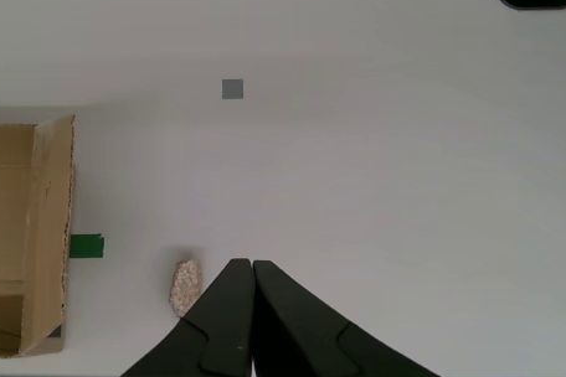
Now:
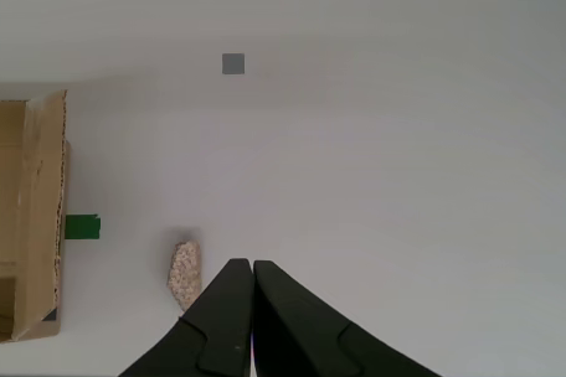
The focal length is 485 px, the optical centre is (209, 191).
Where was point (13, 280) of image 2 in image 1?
[20, 298]
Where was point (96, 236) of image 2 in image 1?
[100, 255]
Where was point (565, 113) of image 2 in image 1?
[552, 135]
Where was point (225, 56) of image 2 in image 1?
[225, 82]
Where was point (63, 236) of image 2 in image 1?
[69, 254]
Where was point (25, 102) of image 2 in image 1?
[34, 126]
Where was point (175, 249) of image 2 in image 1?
[177, 268]
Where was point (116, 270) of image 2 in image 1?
[119, 288]
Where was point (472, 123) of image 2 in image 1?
[463, 145]
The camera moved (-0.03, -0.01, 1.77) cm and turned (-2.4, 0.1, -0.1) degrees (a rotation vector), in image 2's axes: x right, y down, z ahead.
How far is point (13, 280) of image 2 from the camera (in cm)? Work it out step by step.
In image 1: (20, 298)
Lens distortion: small
Corrected for the turn = (20, 298) rotated by (2.4, -0.1, 0.1) degrees = (20, 277)
Disparity in x = 20 - 13 = 7 px, too small to triangulate
Depth by eye ≈ 48.0 cm
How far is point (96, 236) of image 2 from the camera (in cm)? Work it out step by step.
In image 1: (100, 255)
Lens distortion: small
Corrected for the turn = (100, 255) rotated by (2.4, -0.1, 0.1) degrees = (100, 234)
Disparity in x = 100 - 96 = 4 px, too small to triangulate
Depth by eye ≈ 49.6 cm
